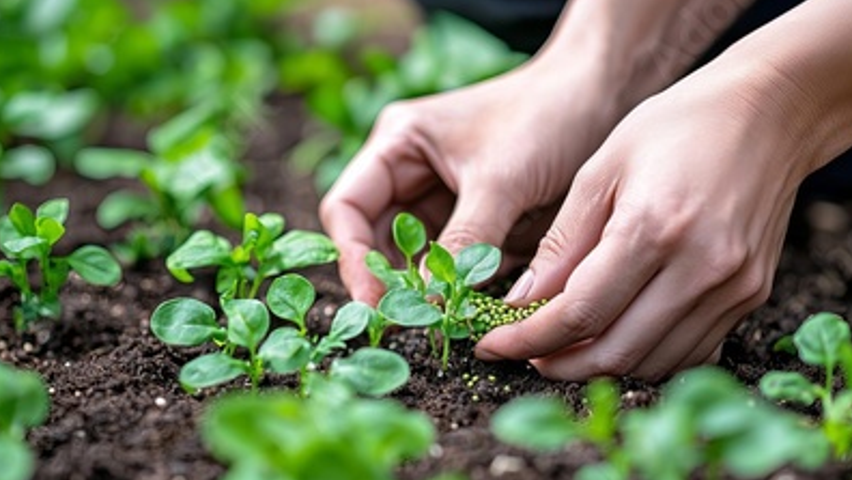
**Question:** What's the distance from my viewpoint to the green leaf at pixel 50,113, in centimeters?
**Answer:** roughly 99.7 centimeters

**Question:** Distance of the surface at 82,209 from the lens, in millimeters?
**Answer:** roughly 1012 millimeters

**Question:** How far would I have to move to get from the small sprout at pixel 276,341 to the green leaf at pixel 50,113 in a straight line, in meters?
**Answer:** roughly 0.347 meters

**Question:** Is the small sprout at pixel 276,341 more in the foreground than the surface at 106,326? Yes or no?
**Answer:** yes

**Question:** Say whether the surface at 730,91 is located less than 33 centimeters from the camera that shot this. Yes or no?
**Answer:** no

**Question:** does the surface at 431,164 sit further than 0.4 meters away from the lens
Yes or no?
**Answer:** yes

